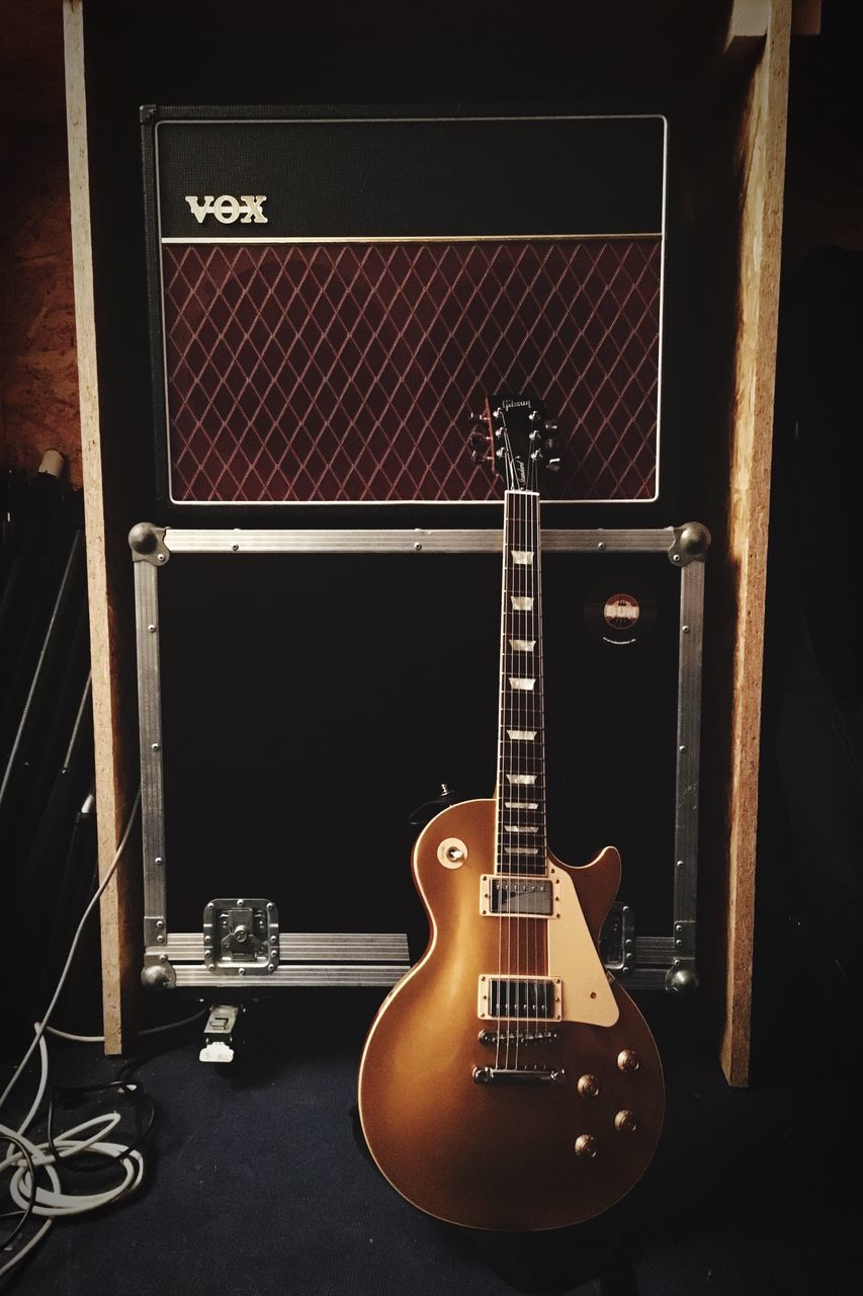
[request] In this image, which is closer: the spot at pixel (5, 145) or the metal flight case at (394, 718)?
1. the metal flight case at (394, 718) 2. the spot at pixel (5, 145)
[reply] 1
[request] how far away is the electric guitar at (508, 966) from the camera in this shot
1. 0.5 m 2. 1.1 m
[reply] 2
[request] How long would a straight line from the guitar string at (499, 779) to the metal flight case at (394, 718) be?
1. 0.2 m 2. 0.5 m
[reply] 1
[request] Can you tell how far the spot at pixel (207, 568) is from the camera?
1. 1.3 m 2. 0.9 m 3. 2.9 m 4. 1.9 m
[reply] 1
